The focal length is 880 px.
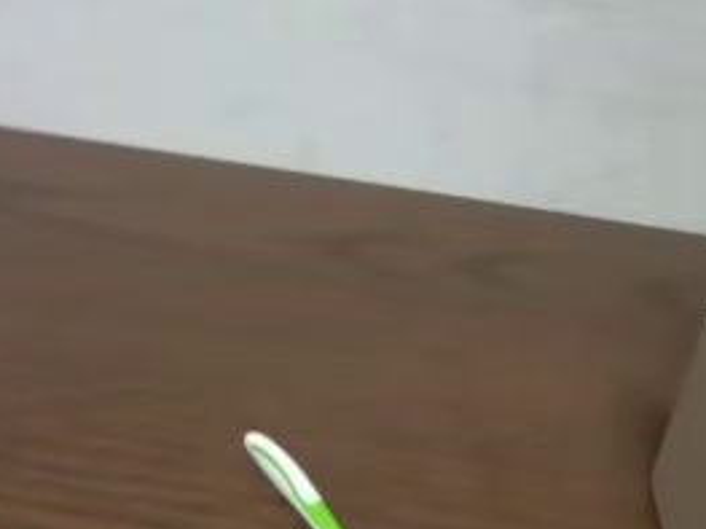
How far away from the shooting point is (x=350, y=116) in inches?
23.64

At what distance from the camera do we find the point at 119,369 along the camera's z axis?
0.411 metres

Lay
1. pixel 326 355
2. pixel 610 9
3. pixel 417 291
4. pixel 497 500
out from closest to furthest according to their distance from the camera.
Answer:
pixel 497 500 < pixel 326 355 < pixel 417 291 < pixel 610 9

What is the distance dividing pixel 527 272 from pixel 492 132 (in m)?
0.113

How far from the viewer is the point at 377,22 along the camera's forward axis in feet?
1.872

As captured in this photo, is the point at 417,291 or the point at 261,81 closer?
the point at 417,291

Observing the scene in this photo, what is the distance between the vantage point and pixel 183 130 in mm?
618

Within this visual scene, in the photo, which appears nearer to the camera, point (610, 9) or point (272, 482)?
point (272, 482)

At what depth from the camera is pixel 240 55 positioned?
0.591 meters

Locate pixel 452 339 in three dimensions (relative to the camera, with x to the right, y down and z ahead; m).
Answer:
(0.052, 0.039, 0.455)

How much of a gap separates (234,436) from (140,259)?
0.505 feet

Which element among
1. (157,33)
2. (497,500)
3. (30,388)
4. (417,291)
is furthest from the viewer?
(157,33)

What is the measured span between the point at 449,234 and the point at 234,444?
24.1 centimetres

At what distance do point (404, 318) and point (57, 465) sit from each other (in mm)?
185

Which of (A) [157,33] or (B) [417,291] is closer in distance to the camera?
(B) [417,291]

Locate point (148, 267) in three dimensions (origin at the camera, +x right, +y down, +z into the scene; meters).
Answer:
(-0.103, 0.003, 0.492)

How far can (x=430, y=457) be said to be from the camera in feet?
1.216

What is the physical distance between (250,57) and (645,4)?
25.1 cm

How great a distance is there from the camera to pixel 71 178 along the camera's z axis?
573mm

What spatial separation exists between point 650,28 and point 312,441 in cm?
35.3

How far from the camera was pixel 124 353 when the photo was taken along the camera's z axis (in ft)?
1.384

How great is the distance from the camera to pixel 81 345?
0.424 meters

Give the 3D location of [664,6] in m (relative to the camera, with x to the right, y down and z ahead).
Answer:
(0.196, -0.165, 0.542)
